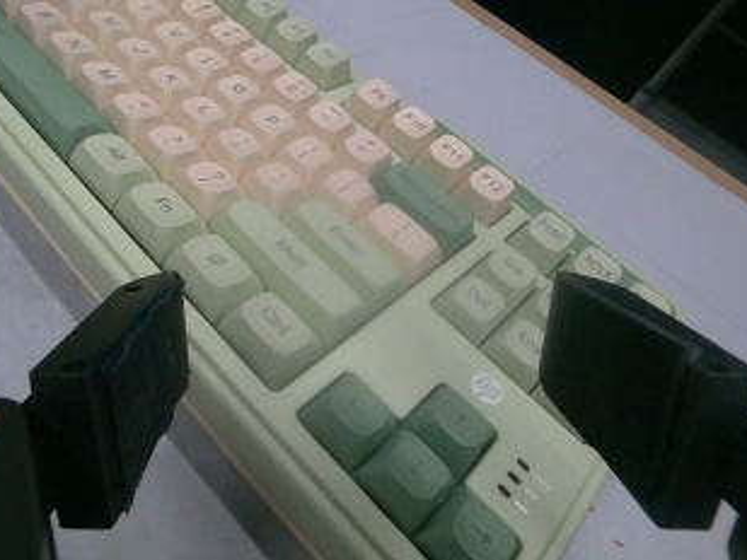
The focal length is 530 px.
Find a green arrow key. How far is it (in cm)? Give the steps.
Location: (404, 440)
Edge pixels: (377, 451), (433, 507)
Size in pixels = √((433 − 377)² + (507 − 451)²) = 79 px
True size ≈ 1.7 cm
Distance = focal length × true size / size in pixels = 530 × 1.7 / 79 = 11.4 cm
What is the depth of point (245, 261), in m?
0.15
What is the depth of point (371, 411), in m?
0.12
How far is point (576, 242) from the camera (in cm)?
19.3
